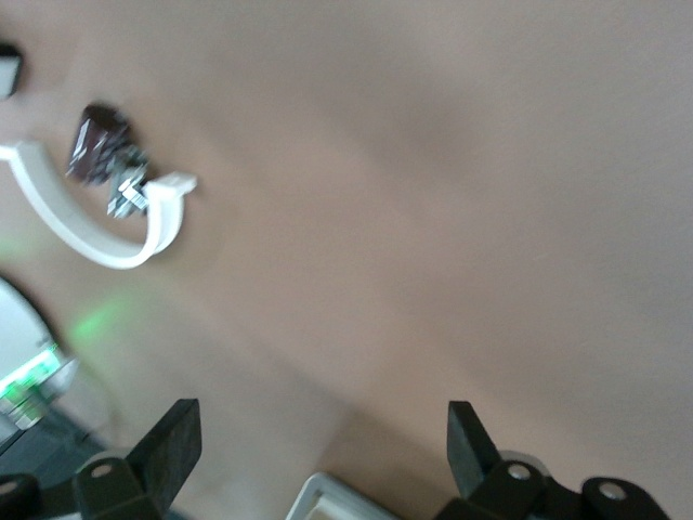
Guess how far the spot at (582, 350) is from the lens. That's 248mm.
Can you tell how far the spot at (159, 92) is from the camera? 278mm, roughly.
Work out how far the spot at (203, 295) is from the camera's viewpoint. 371mm from the camera.
